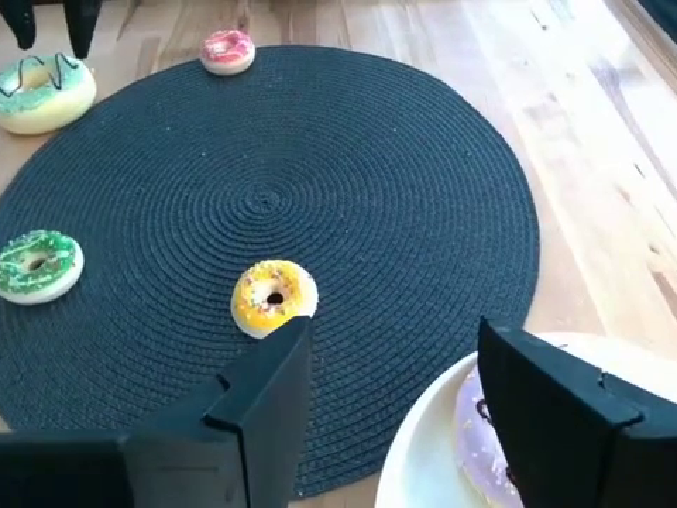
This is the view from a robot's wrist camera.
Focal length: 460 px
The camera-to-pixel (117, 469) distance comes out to 4 cm.
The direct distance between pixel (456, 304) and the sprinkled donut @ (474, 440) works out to 8 cm.
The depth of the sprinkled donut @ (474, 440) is 21 cm.
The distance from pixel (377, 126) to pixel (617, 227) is 19 cm.
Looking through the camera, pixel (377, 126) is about 37 cm away.
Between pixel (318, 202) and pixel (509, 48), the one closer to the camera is pixel (318, 202).
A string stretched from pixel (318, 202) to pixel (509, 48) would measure 26 cm.
